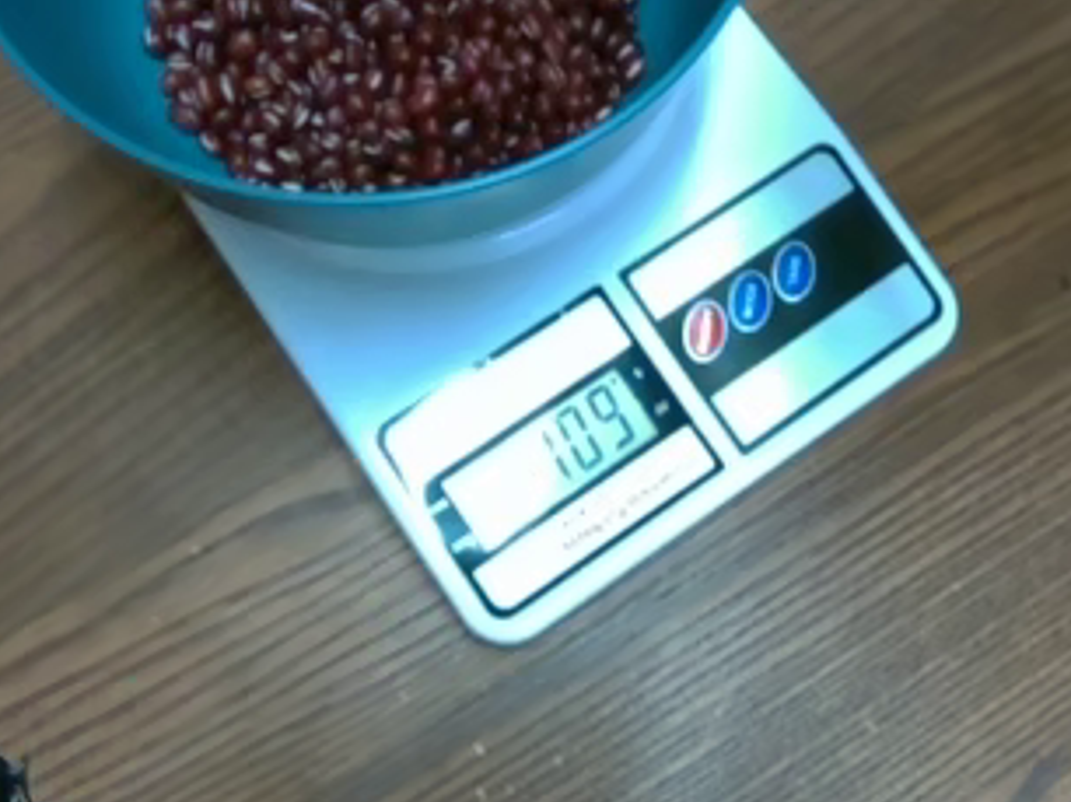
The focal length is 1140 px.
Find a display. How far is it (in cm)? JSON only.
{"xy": [565, 450], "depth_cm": 28.0}
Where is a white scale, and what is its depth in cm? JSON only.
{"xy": [572, 369], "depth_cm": 28.3}
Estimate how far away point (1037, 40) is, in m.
0.335
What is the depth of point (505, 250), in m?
0.284
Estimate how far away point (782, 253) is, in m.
0.294
